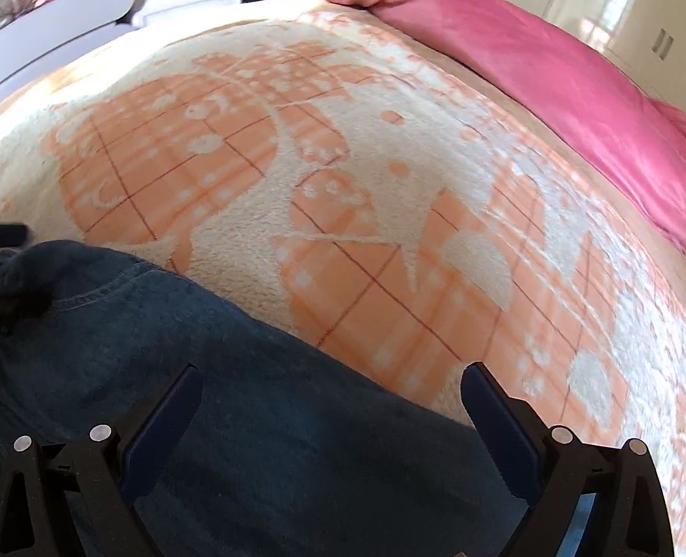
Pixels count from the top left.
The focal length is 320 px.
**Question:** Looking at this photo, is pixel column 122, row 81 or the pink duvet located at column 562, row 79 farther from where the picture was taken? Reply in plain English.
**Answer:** Depth comparison of pixel column 122, row 81 and the pink duvet located at column 562, row 79: the farther is the pink duvet located at column 562, row 79.

